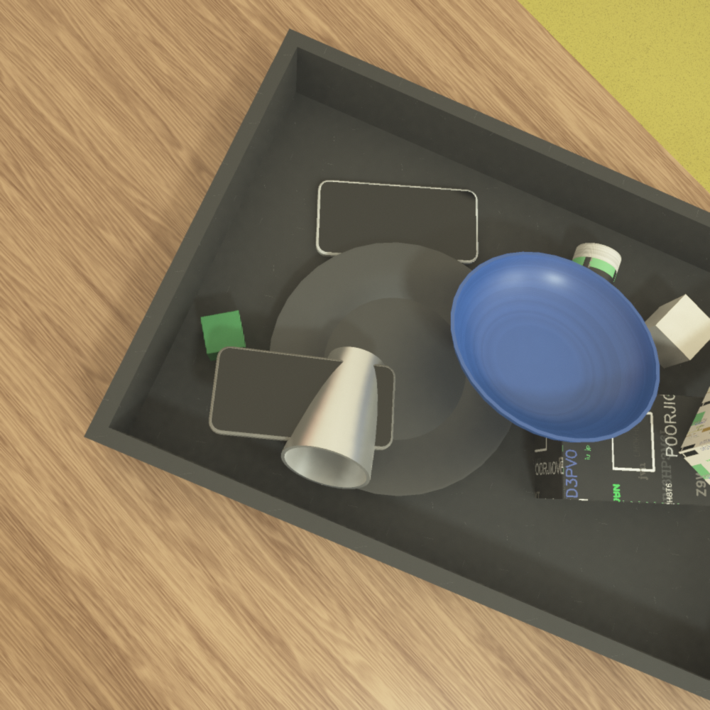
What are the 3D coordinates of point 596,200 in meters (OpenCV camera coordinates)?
(0.232, -0.148, 0.655)

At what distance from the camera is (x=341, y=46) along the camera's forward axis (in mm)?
704

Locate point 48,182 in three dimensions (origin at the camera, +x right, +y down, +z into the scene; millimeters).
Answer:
(-289, -163, 644)

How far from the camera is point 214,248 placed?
62.5cm

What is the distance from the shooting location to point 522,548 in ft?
2.039

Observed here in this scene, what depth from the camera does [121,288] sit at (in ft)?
2.073

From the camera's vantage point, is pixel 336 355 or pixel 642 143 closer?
pixel 336 355

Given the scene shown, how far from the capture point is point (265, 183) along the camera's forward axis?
663mm

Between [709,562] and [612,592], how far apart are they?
0.100 meters

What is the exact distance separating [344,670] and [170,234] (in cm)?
42.5

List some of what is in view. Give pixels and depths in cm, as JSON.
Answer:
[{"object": "cup", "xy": [339, 425], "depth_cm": 53.7}, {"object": "block", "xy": [222, 332], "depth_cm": 59.7}]

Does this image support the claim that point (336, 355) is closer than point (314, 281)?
Yes

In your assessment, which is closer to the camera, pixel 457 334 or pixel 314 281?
pixel 457 334

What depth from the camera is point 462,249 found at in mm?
663

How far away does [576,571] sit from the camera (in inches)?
24.51

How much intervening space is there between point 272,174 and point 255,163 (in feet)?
0.085

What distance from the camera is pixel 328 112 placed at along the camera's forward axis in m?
0.684

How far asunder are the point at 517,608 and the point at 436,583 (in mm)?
68
